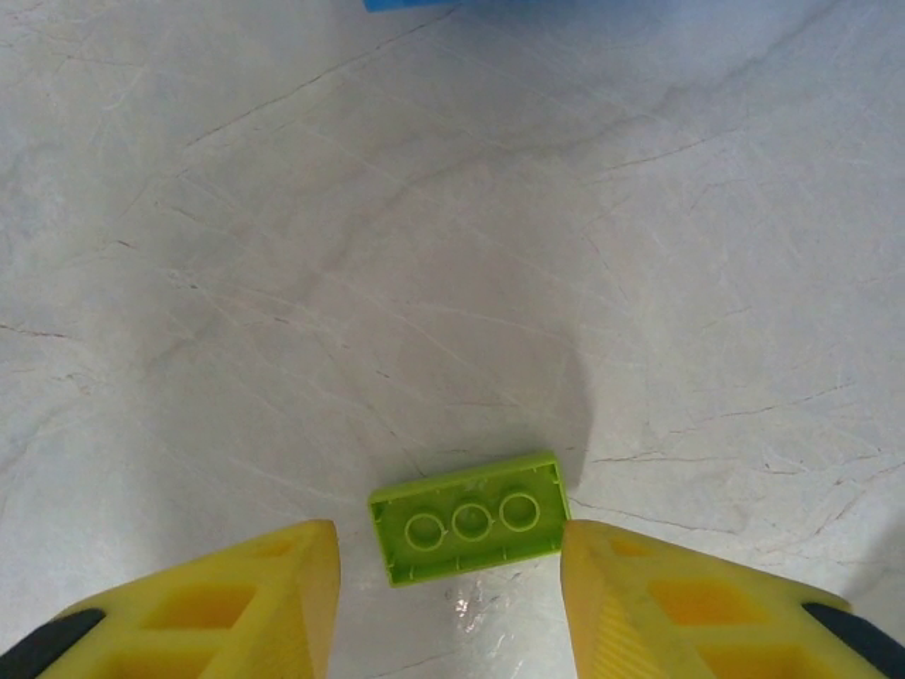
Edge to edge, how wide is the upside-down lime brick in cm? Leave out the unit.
3.3
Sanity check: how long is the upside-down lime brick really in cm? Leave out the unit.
6.4
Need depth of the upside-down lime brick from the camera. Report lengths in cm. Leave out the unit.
18.4
